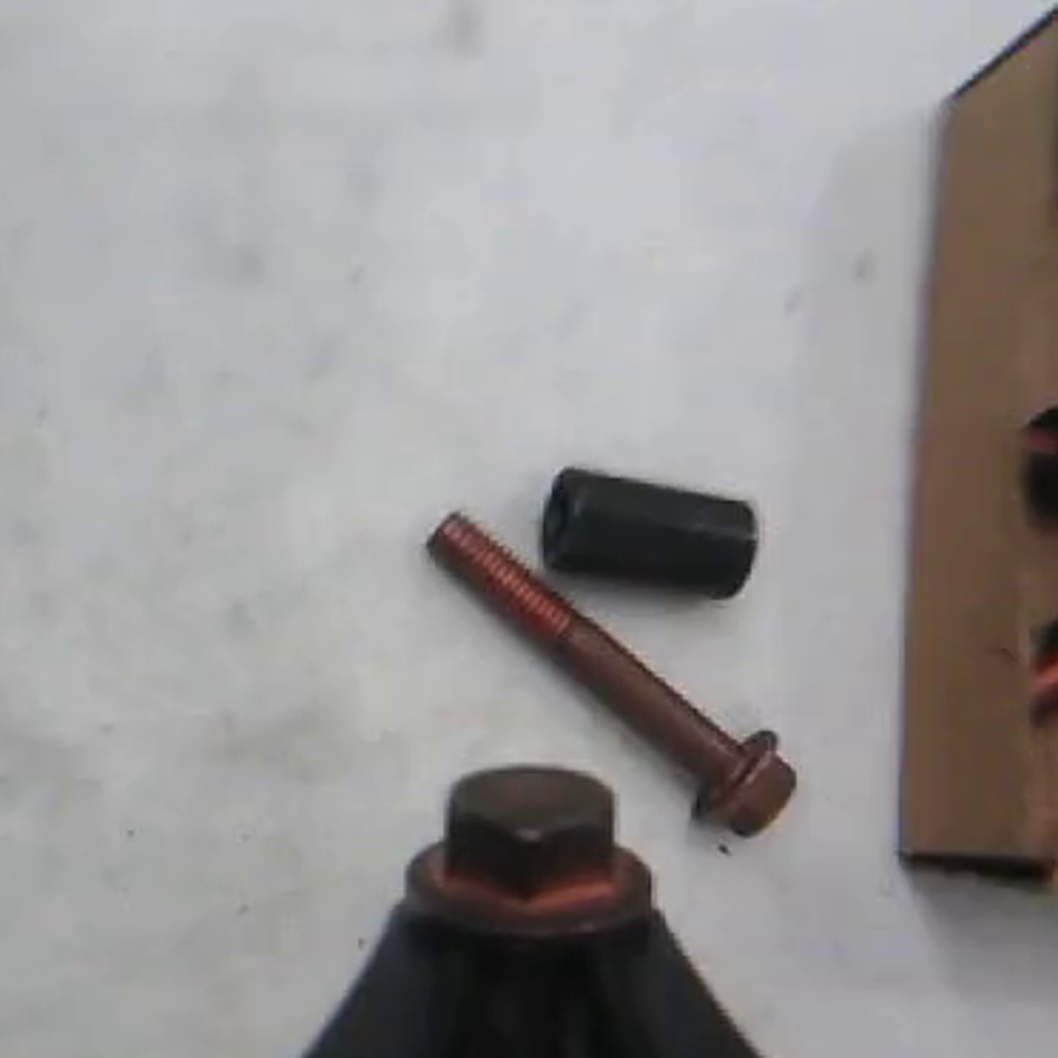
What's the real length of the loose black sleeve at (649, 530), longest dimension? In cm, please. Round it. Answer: 4
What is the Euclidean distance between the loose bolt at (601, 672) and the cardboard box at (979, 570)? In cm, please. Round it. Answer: 7
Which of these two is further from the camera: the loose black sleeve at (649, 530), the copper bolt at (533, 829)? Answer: loose black sleeve
